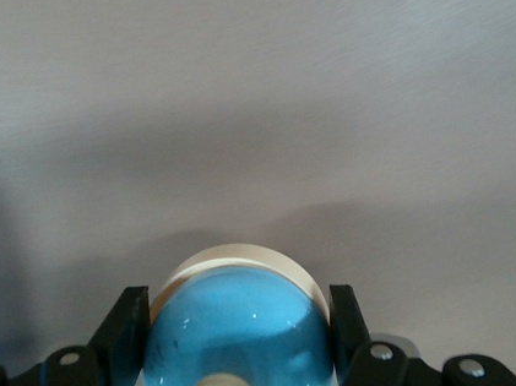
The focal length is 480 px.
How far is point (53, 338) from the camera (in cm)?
21.7
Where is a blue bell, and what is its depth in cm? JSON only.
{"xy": [235, 346], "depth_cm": 12.2}
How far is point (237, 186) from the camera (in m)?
0.208
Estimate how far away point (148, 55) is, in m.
0.204
